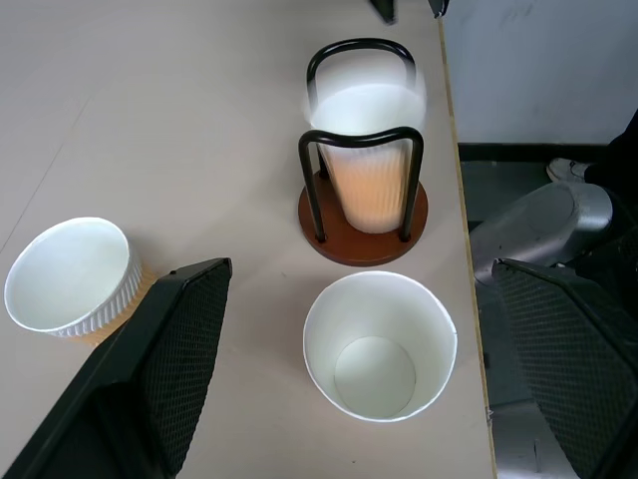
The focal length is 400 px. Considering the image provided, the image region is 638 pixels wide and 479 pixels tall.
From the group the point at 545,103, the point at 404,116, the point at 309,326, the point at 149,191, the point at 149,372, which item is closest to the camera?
the point at 149,372

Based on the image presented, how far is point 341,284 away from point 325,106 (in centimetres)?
12.4

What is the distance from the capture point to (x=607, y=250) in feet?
1.171

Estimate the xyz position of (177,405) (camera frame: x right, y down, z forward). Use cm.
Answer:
(-2.5, 2.9, 7.0)

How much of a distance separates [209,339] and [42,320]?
0.192 metres

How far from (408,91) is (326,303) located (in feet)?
0.487

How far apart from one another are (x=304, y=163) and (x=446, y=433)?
18.9cm

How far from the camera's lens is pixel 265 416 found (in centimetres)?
25.9

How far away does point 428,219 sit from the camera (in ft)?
1.051

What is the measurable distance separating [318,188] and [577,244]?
264 mm

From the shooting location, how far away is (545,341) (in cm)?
8.1

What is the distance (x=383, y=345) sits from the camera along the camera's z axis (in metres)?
0.270

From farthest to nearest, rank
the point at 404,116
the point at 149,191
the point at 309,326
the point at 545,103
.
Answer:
the point at 545,103 > the point at 149,191 > the point at 404,116 > the point at 309,326

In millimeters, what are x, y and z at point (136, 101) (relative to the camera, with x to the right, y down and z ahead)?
(-206, -158, 440)

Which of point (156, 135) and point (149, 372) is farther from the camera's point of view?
point (156, 135)

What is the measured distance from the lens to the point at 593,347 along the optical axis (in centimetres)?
6.7

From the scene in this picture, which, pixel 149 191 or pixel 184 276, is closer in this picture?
pixel 184 276

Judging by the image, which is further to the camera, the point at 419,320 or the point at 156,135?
the point at 156,135

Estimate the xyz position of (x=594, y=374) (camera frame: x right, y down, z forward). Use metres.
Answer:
(0.048, 0.023, 0.067)

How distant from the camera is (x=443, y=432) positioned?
0.802ft

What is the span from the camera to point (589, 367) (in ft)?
0.224

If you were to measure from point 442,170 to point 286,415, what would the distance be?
0.772 ft

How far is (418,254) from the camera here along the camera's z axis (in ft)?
1.004
